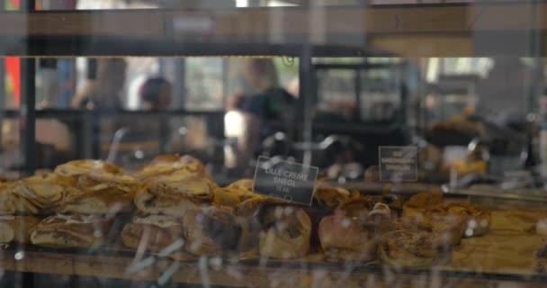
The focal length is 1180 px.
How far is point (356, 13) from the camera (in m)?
1.610
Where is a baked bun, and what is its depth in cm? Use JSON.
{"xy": [71, 231], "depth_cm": 168.8}
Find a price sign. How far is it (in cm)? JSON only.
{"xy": [285, 180], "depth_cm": 169.6}
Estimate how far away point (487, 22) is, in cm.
158.2
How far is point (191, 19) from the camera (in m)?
1.656
